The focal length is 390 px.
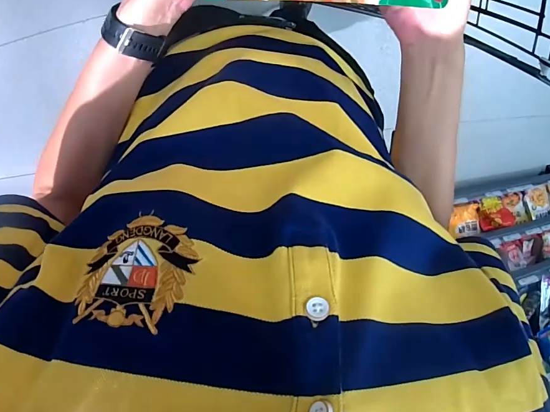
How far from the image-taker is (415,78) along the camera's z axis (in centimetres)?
31.4

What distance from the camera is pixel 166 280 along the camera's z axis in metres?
0.180

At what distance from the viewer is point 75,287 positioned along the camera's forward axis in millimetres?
186

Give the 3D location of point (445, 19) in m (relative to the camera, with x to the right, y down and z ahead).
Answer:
(0.136, -0.140, 0.251)

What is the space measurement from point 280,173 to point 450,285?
12.9 centimetres

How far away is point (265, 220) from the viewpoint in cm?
20.4

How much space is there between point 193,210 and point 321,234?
70 millimetres

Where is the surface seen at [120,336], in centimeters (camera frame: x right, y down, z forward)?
(-6.9, 6.2, 16.0)

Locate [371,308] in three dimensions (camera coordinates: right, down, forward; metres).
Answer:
(0.050, 0.052, 0.186)

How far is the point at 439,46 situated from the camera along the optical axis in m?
0.280

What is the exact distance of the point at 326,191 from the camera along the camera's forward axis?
0.225m

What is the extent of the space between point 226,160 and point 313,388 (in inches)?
6.89

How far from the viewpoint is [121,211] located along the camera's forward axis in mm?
212

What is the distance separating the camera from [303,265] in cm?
18.5

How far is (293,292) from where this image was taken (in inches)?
6.90

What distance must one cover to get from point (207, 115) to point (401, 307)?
0.596 ft

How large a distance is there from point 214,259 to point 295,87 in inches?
6.91

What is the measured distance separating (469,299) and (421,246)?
0.161 feet
